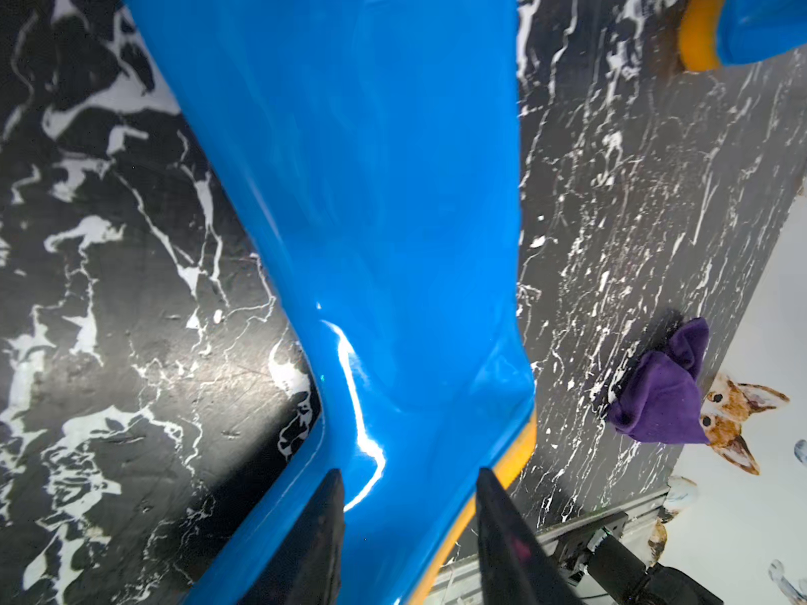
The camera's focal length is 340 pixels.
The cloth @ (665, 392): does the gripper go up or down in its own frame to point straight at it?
Down

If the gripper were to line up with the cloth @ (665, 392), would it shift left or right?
Right!

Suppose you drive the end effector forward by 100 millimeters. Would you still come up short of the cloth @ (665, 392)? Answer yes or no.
yes

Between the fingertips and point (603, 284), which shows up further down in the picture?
The fingertips

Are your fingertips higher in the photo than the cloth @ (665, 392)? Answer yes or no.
No

